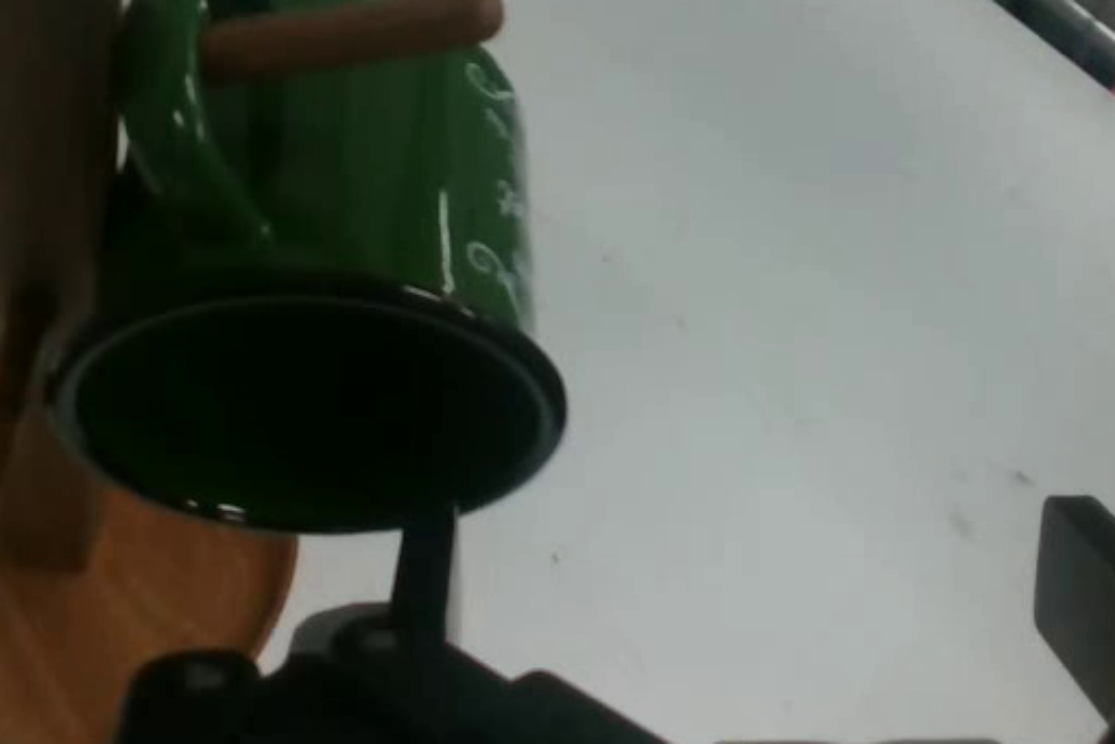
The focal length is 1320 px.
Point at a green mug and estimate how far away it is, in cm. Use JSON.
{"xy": [304, 356], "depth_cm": 28.5}
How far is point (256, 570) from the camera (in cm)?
44.3
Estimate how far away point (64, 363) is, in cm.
22.0
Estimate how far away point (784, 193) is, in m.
0.595
